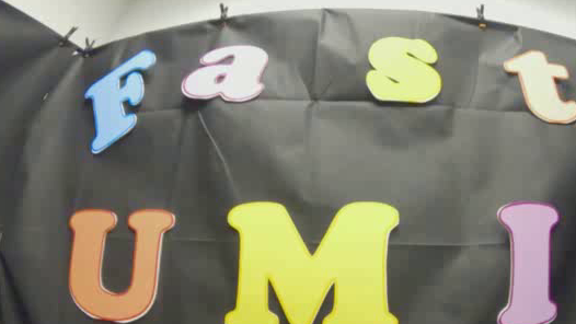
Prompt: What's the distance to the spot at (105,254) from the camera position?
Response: About 75.0 cm.

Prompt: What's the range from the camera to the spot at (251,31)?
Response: About 105.2 cm.

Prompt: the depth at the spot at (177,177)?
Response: About 83.0 cm.

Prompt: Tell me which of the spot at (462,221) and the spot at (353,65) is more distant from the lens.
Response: The spot at (353,65).

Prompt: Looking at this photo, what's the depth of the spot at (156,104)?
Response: About 95.6 cm.

